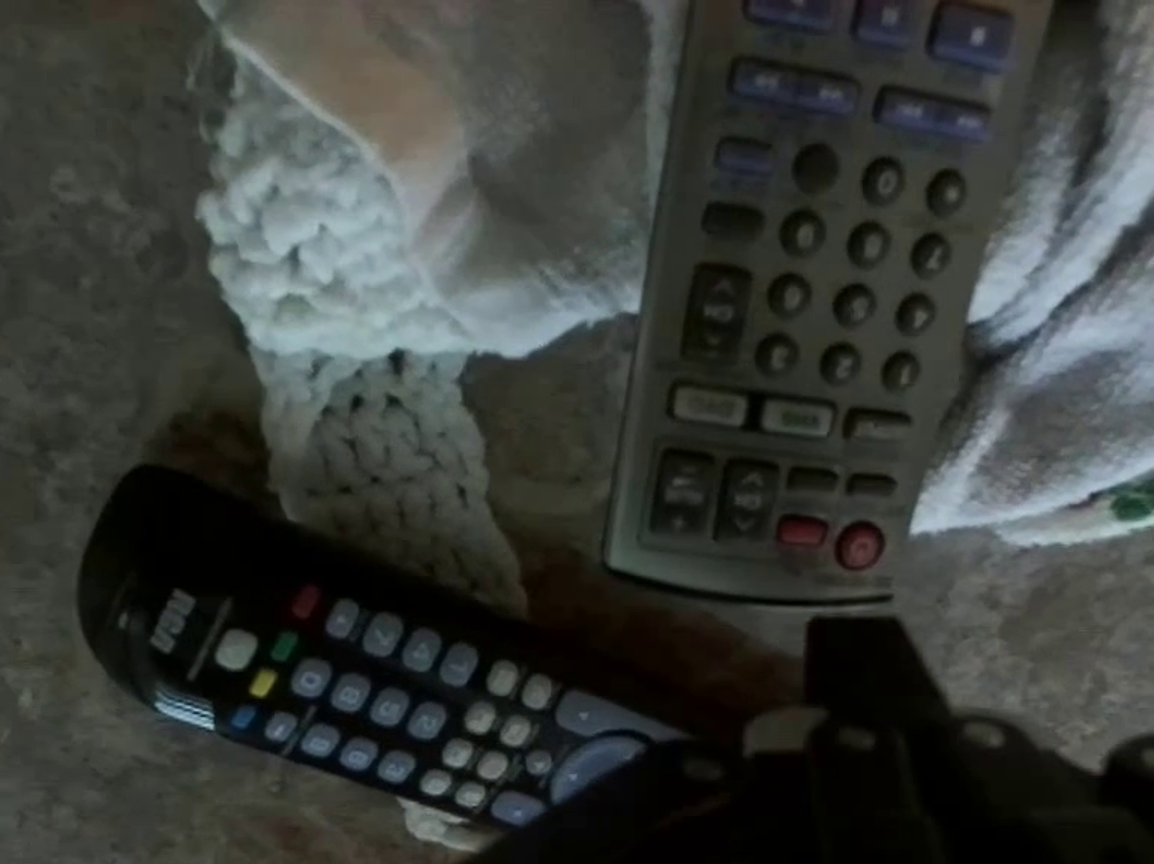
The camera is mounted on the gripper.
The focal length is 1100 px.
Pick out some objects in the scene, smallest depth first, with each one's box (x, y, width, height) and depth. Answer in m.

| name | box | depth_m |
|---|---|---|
| gray remote control | [603, 0, 449, 603] | 0.154 |
| black remote control | [78, 466, 660, 360] | 0.209 |

